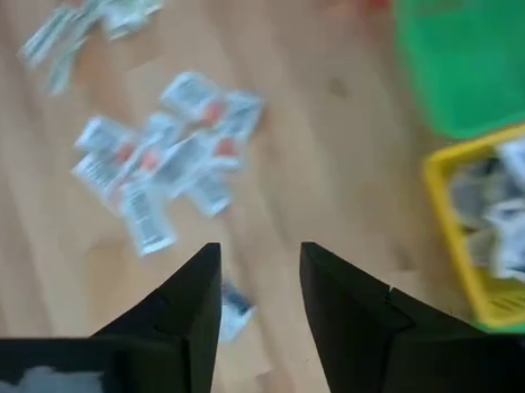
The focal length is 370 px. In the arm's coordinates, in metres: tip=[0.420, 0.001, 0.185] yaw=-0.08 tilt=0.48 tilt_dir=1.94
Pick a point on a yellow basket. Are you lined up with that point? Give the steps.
Yellow basket: at (509, 303)
Going straight down, the gripper lands at: (299, 240)
Error right in the picture ≈ 0.153 m
Error up in the picture ≈ -0.045 m
Picture right, in the arm's axes = (cos(yaw), sin(yaw)) = (cos(-0.08), sin(-0.08)) = (0.997, -0.080)
Picture up, in the arm's axes = (-sin(yaw), cos(yaw)) = (0.080, 0.997)
Move = error right × picture right + error up × picture up = 0.153 × (0.997, -0.080) + (-0.045) × (0.080, 0.997) = (0.149, -0.057) m
Goal = tip + move = (0.420, 0.001) + (0.149, -0.057) = (0.569, -0.056) m
Length of the move = √(0.149² + (-0.057)²) = 0.160 m
Lined up (within 0.02 m)? 0.160 ≥ 0.02, so no
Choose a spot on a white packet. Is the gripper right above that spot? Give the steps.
White packet: at (142, 208)
Going straight down, the gripper lands at: (299, 240)
Error right in the picture ≈ -0.135 m
Error up in the picture ≈ 0.026 m
Picture right, in the arm's axes = (cos(yaw), sin(yaw)) = (cos(-0.08), sin(-0.08)) = (0.997, -0.080)
Picture up, in the arm's axes = (-sin(yaw), cos(yaw)) = (0.080, 0.997)
Move = error right × picture right + error up × picture up = -0.135 × (0.997, -0.080) + 0.026 × (0.080, 0.997) = (-0.133, 0.037) m
Goal = tip + move = (0.420, 0.001) + (-0.133, 0.037) = (0.287, 0.038) m
Length of the move = √((-0.133)² + 0.037²) = 0.138 m
Lined up (within 0.02 m)? 0.138 ≥ 0.02, so no
